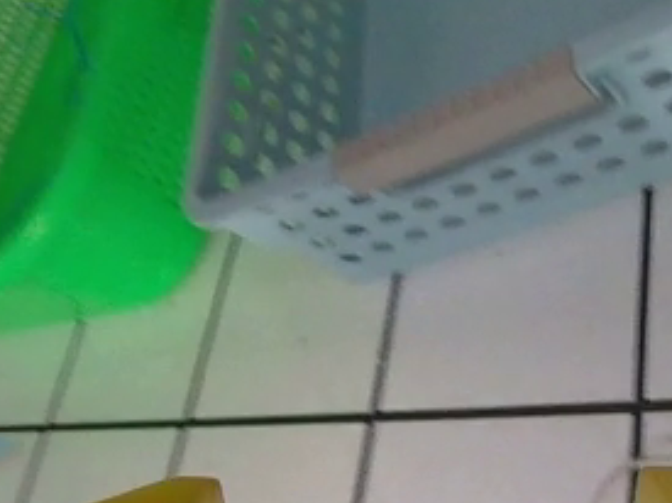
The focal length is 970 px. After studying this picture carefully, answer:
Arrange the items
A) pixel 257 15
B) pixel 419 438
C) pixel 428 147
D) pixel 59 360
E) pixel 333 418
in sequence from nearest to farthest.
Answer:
pixel 428 147 → pixel 419 438 → pixel 333 418 → pixel 257 15 → pixel 59 360

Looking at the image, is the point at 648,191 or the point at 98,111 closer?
the point at 648,191

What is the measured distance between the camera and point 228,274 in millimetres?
433

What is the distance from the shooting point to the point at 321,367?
0.371m

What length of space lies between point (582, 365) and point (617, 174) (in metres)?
0.060

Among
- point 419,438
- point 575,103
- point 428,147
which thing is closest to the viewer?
point 575,103

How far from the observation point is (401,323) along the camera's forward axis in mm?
354

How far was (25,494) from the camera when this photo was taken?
0.461m

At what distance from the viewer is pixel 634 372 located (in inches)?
11.17

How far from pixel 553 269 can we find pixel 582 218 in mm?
20

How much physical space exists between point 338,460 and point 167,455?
94mm

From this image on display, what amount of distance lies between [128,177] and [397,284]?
11.8cm

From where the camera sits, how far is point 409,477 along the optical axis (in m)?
0.322

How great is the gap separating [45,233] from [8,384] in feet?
0.589

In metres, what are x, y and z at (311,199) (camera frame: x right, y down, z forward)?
(-0.007, -0.017, 0.301)

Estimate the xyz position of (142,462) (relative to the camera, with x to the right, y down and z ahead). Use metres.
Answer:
(-0.079, 0.087, 0.416)

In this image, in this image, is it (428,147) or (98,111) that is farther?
(98,111)

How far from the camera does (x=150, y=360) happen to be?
1.456 ft

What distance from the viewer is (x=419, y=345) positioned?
344 mm

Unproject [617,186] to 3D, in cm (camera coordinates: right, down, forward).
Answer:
(9.1, -2.1, 30.5)

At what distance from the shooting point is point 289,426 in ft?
1.208

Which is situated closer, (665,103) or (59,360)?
(665,103)

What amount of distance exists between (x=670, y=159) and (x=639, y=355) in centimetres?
6.0
